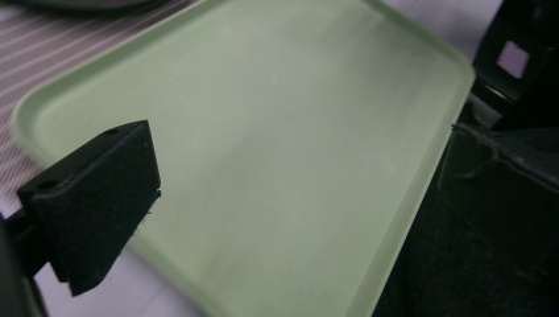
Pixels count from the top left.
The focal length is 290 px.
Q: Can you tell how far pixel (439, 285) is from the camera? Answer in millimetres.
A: It's 245 millimetres away.
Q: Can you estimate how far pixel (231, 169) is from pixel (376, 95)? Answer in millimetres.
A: It comes to 169 millimetres.
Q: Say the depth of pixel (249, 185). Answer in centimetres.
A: That's 21.0 centimetres.
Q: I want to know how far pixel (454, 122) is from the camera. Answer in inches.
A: Roughly 11.4 inches.
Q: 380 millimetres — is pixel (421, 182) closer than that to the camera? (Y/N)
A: Y
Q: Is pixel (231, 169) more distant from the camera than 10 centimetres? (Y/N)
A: Y
